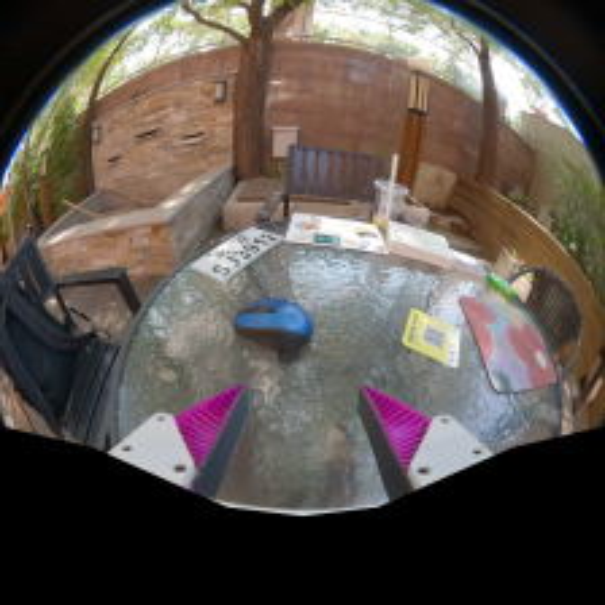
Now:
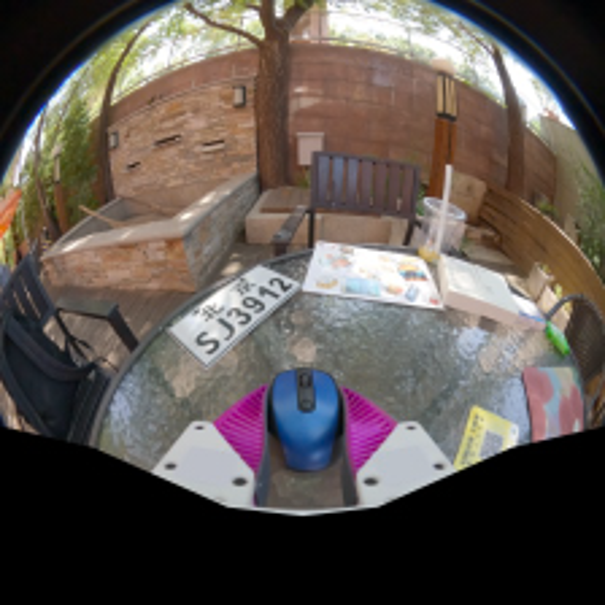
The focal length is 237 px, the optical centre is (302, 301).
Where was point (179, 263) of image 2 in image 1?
[163, 248]
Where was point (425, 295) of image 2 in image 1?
[374, 245]
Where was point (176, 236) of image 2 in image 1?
[162, 222]
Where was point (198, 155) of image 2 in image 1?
[177, 148]
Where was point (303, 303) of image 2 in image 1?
[285, 250]
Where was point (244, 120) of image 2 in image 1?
[223, 114]
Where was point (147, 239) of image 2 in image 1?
[133, 225]
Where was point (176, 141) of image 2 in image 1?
[157, 135]
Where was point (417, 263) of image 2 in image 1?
[370, 227]
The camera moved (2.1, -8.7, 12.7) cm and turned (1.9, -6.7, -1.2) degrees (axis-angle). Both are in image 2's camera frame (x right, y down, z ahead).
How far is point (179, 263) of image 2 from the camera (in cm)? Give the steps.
Match in image 1: (163, 248)
Lens distortion: too large to triangulate
Depth by eye ≈ 135.5 cm
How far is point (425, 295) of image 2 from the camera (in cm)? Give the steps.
Match in image 1: (374, 245)
Lens distortion: too large to triangulate
Depth by eye ≈ 32.0 cm
